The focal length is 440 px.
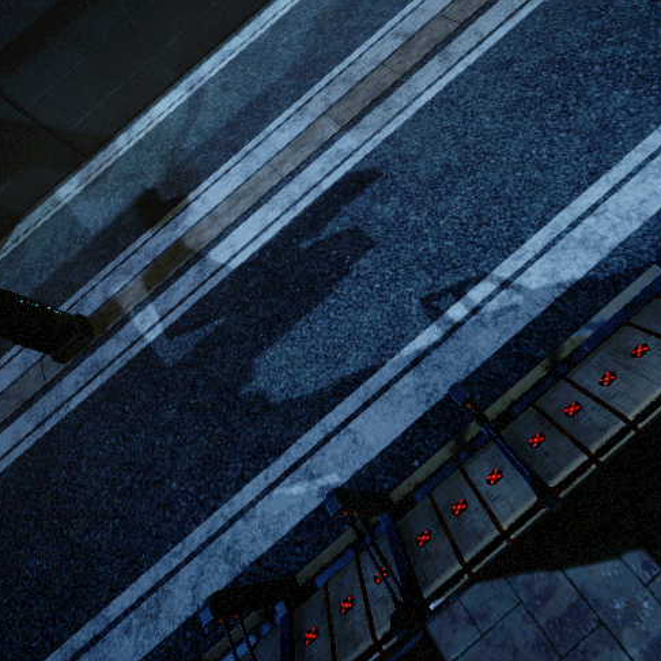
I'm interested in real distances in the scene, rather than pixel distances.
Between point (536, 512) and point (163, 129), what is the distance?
9592mm

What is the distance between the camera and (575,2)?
549cm

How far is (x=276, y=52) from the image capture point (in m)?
8.42

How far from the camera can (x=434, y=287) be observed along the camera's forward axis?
4.93 meters

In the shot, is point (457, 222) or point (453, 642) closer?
point (453, 642)

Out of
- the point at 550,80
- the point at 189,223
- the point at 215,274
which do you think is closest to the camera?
the point at 550,80

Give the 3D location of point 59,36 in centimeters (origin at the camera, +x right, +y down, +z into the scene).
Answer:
(-511, -561, 831)

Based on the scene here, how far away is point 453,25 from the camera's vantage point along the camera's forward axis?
21.0 ft

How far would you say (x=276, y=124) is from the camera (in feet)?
24.6

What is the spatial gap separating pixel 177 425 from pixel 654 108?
22.7ft

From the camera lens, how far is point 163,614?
5059 mm

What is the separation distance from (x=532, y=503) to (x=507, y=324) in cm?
186

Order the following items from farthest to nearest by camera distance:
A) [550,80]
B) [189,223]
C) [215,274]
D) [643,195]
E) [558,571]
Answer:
[189,223] > [215,274] > [550,80] > [643,195] > [558,571]

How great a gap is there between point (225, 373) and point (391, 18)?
6.69 m

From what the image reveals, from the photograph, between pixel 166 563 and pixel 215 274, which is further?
pixel 215 274

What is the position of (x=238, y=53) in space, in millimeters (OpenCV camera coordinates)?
(-1945, -5948, 9061)

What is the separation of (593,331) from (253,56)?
8.50m

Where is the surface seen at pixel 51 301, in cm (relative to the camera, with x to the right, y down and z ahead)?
(-504, -58, 844)

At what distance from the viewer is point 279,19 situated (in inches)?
350

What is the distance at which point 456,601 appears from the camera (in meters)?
3.80

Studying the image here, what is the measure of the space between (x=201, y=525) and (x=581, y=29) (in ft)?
25.9

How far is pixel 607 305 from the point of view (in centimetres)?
397

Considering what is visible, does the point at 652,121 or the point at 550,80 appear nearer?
the point at 652,121
